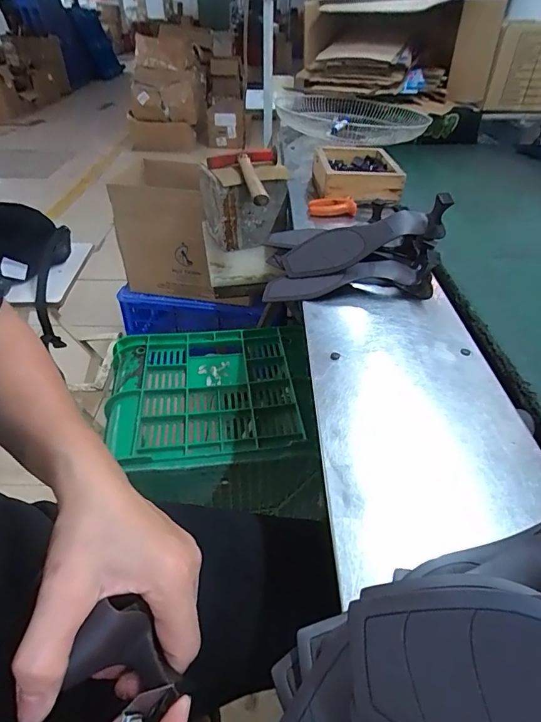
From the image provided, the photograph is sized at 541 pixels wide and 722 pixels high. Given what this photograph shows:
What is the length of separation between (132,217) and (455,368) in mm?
1263

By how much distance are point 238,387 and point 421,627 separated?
59.8cm

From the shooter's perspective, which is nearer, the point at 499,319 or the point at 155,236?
the point at 499,319

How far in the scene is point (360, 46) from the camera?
1.54 m

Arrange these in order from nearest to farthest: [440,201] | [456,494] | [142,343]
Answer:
[456,494], [440,201], [142,343]

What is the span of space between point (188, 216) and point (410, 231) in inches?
37.98

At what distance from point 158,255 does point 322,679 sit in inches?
55.15

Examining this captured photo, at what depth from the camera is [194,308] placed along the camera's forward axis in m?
1.51

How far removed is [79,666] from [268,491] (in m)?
0.51

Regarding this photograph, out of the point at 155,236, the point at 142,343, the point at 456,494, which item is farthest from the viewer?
the point at 155,236

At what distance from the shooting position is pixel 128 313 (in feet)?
5.20

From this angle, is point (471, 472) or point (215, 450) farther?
point (215, 450)

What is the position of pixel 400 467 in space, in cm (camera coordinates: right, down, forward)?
(11.3, 9.2, 36.3)

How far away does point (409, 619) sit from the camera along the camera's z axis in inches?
7.23

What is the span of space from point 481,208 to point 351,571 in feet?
3.09

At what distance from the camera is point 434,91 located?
61.26 inches

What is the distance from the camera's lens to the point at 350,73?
1.46 metres

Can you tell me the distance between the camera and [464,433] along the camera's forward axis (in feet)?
1.26

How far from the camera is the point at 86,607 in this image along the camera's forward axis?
208 millimetres

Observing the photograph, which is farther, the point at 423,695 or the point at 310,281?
the point at 310,281

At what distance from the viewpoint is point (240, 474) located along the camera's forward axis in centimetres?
65.8

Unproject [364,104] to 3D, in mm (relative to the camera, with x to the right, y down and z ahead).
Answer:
(332, -909, 1479)

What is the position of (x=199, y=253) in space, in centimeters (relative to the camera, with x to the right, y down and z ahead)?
(-24.0, -36.2, 140.7)
